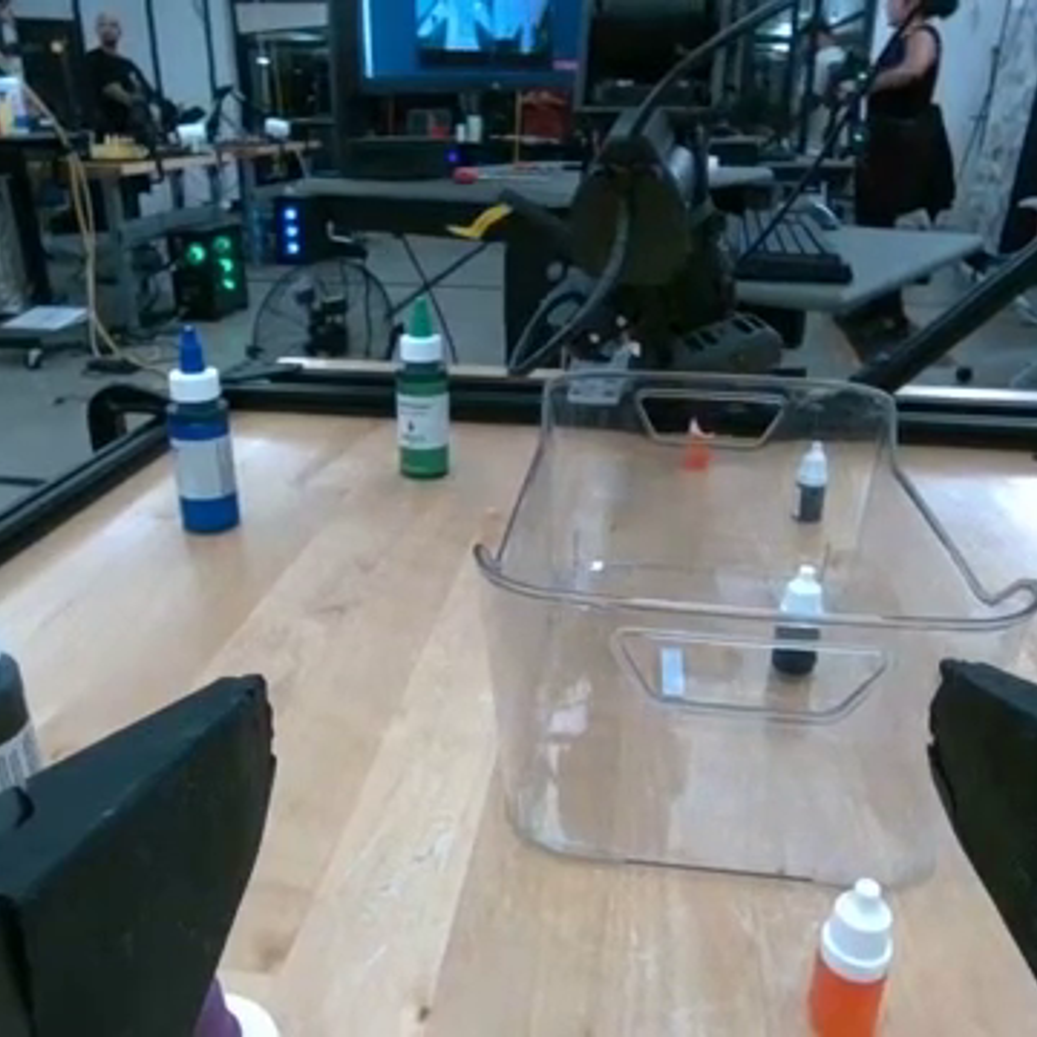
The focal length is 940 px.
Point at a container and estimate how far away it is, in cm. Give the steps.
Position in the image: (689, 761)
Endpoints: (486, 596), (1016, 652)
Apparent size = √((1016 - 486)² + (652 - 596)²) = 533 px
Real size ≈ 14.3 cm
Depth = focal length × real size / apparent size = 940 × 14.3 / 533 = 25.2 cm
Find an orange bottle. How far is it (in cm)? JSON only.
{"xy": [856, 931], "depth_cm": 23.3}
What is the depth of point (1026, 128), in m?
4.00
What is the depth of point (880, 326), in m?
0.94
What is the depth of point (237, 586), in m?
0.49
